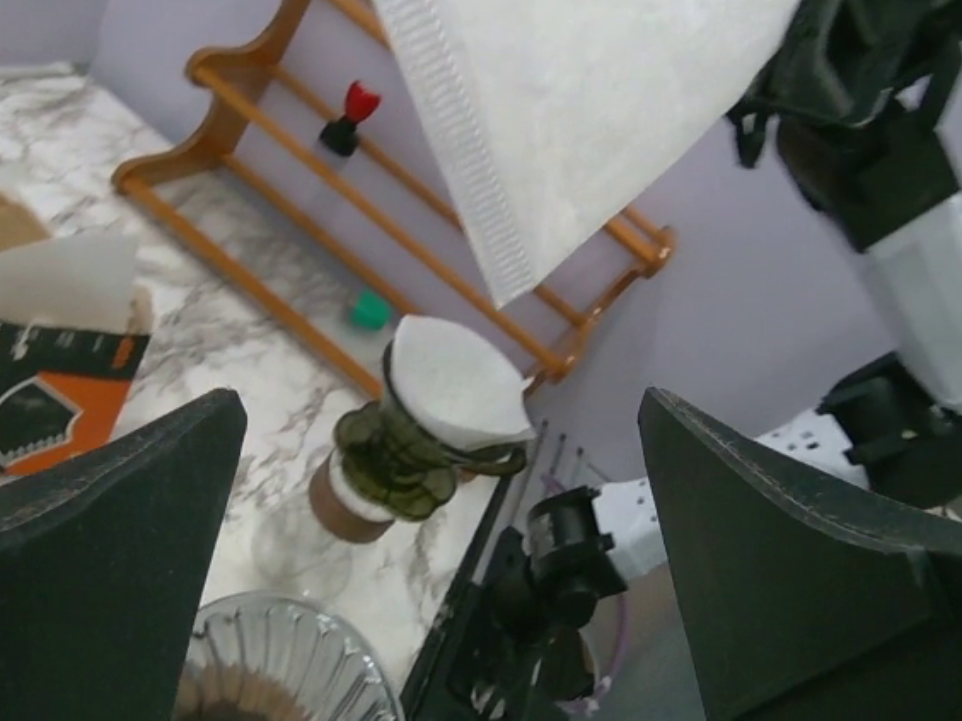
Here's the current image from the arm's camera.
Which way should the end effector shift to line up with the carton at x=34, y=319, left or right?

left

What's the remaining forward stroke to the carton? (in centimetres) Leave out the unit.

16.1

